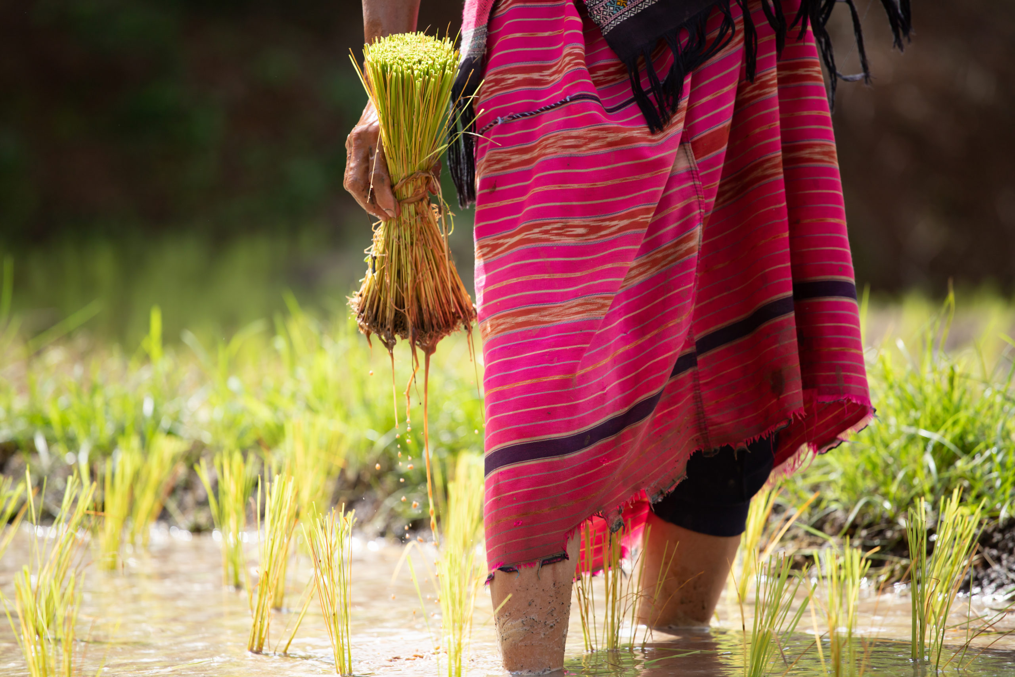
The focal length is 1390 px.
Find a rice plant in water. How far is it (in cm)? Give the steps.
Location: (271, 552)
Edge pixels: (257, 652), (283, 477)
Size in the image = √((283 − 257)² + (652 − 477)²) = 177 px
Physical size ≈ 25.4 cm
Depth = focal length × physical size ÷ size in the image = 1390 × 25.4 ÷ 177 = 199.5 cm
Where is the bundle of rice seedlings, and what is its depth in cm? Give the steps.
Location: (419, 227)
Edge pixels: (411, 33), (435, 540)
Size in the image = √((435 − 411)² + (540 − 33)²) = 508 px
Physical size ≈ 68.6 cm
Depth = focal length × physical size ÷ size in the image = 1390 × 68.6 ÷ 508 = 187.7 cm
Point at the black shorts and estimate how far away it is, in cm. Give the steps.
Location: (719, 488)
Edge pixels: (670, 523), (776, 443)
Size in the image = √((776 − 670)² + (523 − 443)²) = 133 px
Physical size ≈ 19.3 cm
Depth = focal length × physical size ÷ size in the image = 1390 × 19.3 ÷ 133 = 201.7 cm
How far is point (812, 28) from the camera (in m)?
1.957
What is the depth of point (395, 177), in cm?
184.4
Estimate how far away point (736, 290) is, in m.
1.959
